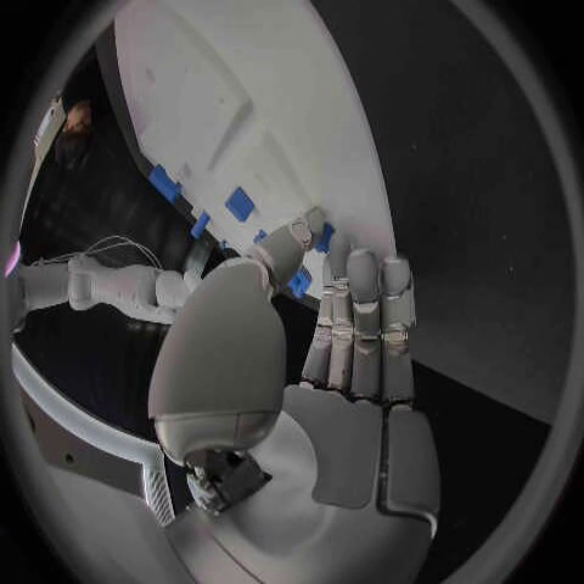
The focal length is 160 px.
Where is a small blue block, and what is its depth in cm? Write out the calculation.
Location: (237, 203)
Endpoints: (231, 196), (248, 213)
Span in the image = √((248 − 231)² + (213 − 196)²) = 24 px
Actual span ≈ 2.0 cm
Depth = focal length × actual span / span in the image = 160 × 2.0 / 24 = 13.3 cm
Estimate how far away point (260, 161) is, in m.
0.091
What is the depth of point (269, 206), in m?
0.128
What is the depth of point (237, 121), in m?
0.075
